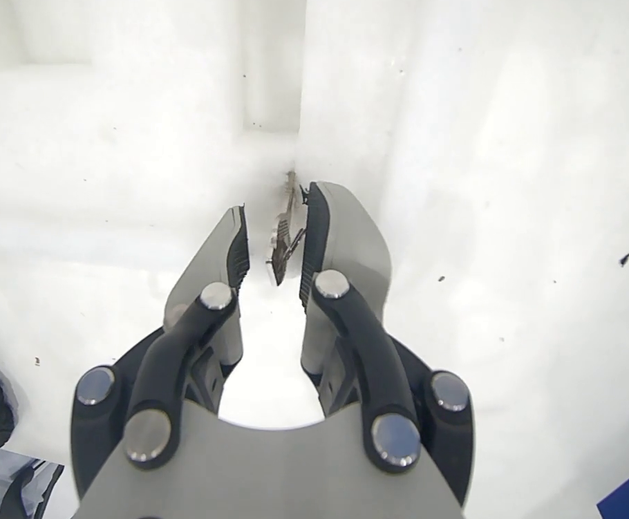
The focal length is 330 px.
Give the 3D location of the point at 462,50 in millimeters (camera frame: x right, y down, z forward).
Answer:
(52, -73, 108)

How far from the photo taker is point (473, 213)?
0.531 feet

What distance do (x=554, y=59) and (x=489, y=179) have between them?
2.09 inches

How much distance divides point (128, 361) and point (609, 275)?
0.226 metres

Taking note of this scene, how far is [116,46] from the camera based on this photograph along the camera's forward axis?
0.324 ft

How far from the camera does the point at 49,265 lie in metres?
0.198

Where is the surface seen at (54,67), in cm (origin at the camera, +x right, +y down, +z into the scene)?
(-9.8, -7.1, 10.4)

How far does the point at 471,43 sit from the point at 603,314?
0.175 meters

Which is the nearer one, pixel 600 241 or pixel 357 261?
pixel 357 261

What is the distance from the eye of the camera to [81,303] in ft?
0.712

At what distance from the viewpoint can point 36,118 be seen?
11.5 centimetres

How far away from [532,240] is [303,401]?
0.191 m

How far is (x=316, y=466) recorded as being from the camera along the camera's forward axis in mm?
62

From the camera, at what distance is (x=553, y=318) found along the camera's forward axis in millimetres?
200

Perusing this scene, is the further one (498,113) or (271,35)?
(498,113)

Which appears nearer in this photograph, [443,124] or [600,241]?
[443,124]

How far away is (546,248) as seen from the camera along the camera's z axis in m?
0.172
